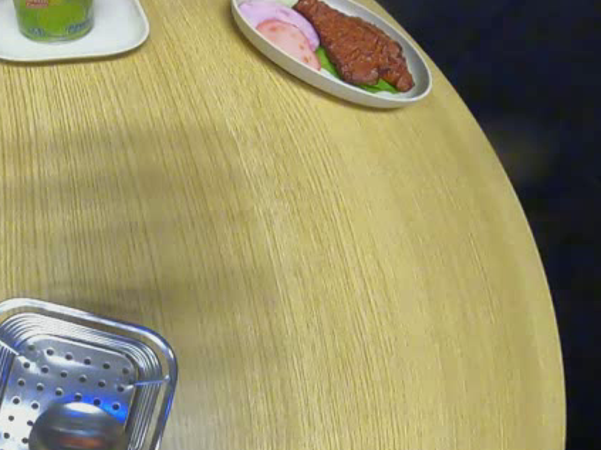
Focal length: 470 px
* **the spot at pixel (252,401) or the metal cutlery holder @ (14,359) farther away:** spot at pixel (252,401)
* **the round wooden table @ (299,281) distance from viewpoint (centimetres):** 30.5
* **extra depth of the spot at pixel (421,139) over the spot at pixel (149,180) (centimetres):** 12.6
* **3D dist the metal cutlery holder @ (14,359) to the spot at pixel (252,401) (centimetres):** 14.3
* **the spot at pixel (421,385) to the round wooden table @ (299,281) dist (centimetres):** 12.7
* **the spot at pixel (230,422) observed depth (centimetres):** 24.9
